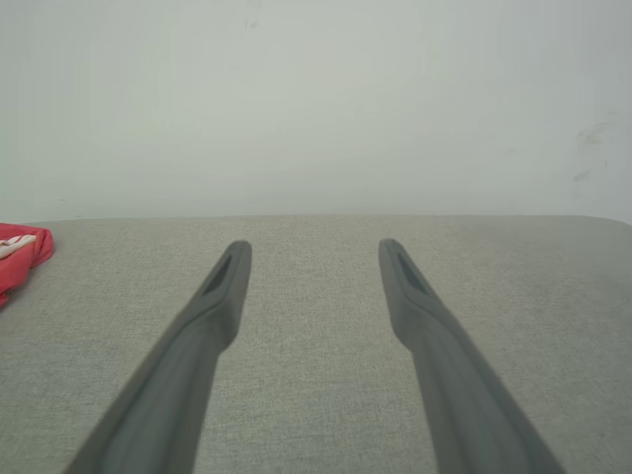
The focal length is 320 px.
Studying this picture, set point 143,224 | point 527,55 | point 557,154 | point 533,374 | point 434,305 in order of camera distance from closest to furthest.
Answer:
point 434,305
point 533,374
point 143,224
point 527,55
point 557,154

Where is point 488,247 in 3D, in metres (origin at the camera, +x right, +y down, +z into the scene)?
(0.229, 0.015, 0.420)

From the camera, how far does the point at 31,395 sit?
0.737 ft

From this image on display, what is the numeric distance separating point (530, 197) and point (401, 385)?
69.1cm

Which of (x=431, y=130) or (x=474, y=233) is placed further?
(x=431, y=130)

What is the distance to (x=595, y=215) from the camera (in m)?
0.780

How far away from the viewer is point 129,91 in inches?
21.41

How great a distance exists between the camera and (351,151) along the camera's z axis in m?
0.633

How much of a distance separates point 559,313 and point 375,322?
19.4 centimetres

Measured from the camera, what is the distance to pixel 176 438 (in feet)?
0.195

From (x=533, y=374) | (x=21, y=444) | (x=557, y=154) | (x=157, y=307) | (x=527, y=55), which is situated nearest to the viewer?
(x=21, y=444)

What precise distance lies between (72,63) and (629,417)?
81.4cm

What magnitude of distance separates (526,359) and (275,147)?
512 millimetres

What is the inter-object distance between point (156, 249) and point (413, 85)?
0.508 meters

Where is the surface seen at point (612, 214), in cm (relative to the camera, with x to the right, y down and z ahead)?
(77.2, -5.7, 78.6)

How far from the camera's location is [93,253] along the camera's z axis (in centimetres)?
37.7

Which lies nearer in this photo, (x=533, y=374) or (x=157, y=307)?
(x=533, y=374)

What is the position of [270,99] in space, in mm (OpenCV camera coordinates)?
(-81, -245, 571)

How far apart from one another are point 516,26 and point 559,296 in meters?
0.498

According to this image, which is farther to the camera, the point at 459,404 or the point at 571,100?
the point at 571,100

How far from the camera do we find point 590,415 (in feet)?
0.748

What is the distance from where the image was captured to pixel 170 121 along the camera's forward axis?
0.574 metres

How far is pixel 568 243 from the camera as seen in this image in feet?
1.466
